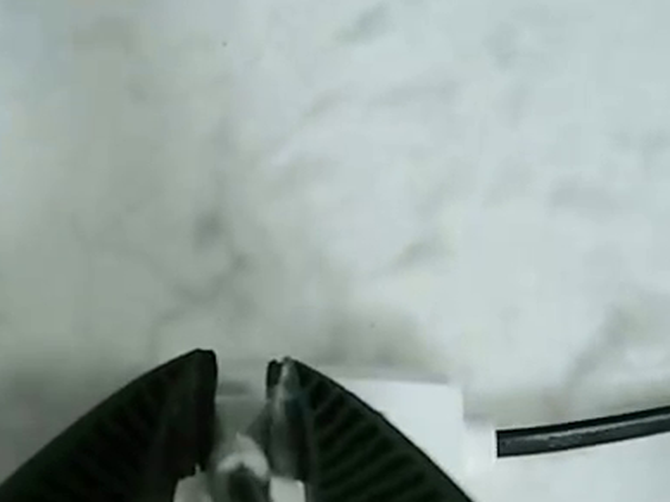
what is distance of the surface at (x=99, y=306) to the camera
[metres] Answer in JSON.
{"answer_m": 0.157}
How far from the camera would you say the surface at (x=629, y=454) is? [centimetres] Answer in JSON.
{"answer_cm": 16.7}
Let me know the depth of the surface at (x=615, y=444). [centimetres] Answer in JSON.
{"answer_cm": 16.7}
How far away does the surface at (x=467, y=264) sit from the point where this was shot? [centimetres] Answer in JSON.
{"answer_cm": 17.2}
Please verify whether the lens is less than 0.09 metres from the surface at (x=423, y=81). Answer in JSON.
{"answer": false}
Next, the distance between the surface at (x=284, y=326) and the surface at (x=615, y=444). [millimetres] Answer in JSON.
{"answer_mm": 72}
